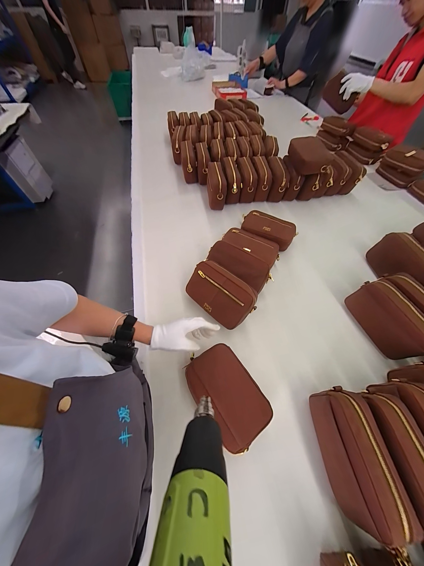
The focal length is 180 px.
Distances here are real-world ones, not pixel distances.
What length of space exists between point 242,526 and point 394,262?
0.763m

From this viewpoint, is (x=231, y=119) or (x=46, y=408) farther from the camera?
(x=231, y=119)

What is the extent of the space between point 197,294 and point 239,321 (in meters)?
0.139

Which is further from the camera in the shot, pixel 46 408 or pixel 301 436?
pixel 301 436

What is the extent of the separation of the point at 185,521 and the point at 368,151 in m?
1.517

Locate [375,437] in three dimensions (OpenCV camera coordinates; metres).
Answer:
(0.281, 0.265, 0.312)

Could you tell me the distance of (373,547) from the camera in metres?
0.316

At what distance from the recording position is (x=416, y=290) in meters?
0.450

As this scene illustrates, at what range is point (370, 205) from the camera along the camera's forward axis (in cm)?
79.6

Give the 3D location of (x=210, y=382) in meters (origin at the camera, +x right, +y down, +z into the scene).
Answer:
(-0.003, 0.223, 0.407)

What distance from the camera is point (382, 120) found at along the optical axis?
1.093m

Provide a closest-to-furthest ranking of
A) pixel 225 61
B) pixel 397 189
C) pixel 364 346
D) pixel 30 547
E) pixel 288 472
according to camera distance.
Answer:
pixel 30 547
pixel 288 472
pixel 364 346
pixel 397 189
pixel 225 61

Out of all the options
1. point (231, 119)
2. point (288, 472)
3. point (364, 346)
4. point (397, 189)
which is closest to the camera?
point (288, 472)

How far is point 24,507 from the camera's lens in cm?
12.8

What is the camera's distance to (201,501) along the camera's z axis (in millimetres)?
174

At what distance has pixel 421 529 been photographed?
0.857 ft

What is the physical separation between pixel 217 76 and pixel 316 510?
10.190 ft

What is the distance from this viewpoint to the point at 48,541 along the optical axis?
12.6 cm

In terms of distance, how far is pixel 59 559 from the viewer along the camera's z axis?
13.0 centimetres

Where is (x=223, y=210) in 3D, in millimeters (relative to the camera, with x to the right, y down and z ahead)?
(48, -315, 788)

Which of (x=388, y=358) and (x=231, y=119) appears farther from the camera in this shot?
(x=231, y=119)

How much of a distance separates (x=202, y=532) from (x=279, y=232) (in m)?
0.678

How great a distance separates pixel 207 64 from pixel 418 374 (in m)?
2.852
